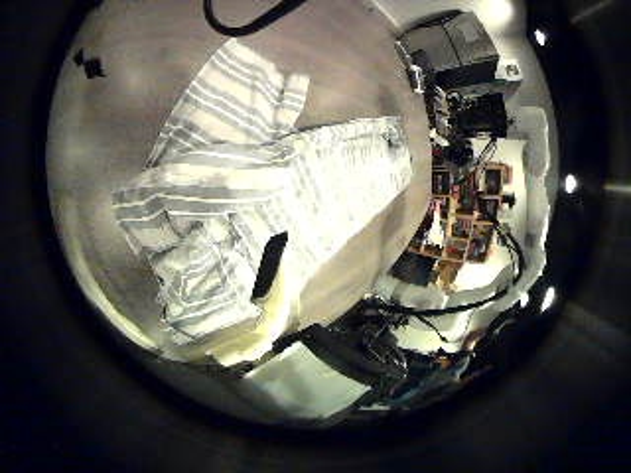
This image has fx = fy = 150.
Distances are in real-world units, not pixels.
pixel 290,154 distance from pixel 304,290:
26 cm.
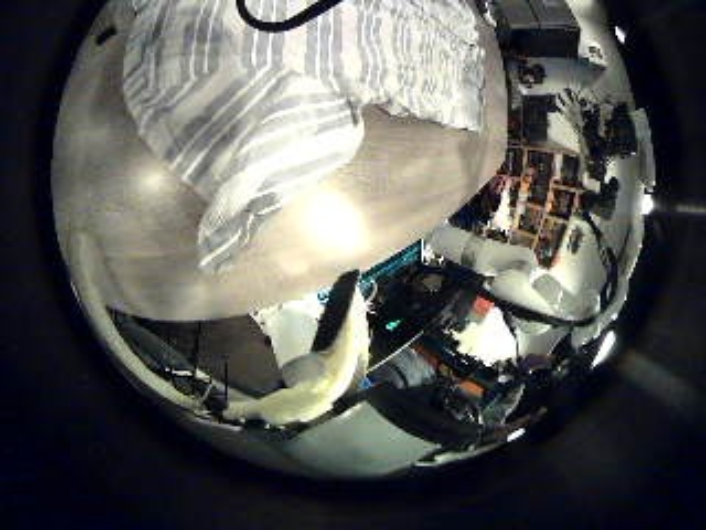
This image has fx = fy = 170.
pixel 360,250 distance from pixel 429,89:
27 cm.
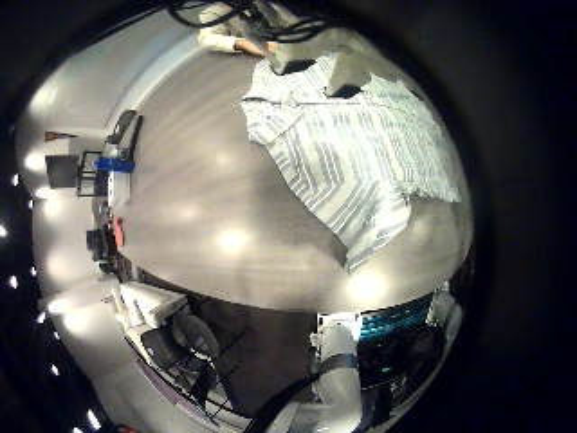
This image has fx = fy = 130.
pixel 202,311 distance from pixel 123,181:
166 cm.
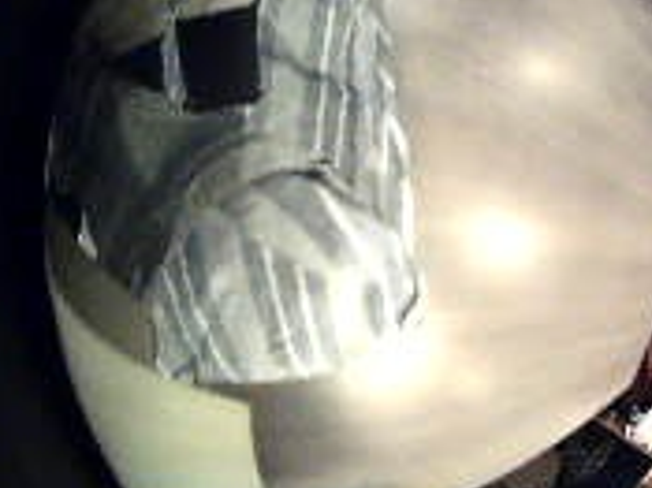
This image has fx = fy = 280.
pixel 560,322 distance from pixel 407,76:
29 cm.
